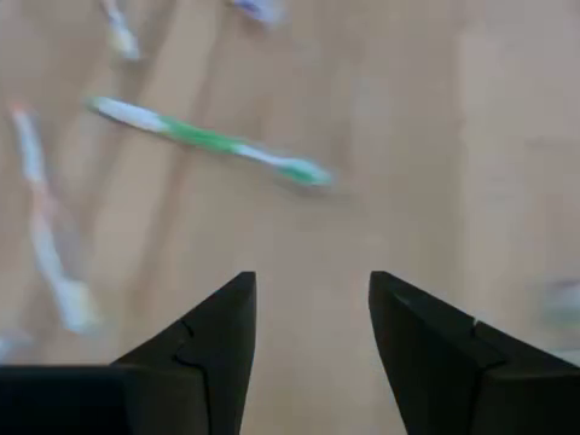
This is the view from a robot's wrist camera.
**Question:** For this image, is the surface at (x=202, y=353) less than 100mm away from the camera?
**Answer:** Yes

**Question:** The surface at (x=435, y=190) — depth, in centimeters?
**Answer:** About 26cm.

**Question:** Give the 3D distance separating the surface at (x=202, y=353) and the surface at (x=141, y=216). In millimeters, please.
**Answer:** Around 207mm.

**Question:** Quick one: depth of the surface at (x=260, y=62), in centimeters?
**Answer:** I'd say 31cm.

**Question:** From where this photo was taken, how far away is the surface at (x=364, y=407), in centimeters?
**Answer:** Around 21cm.

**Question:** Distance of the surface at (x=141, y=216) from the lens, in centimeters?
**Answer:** 25cm or so.

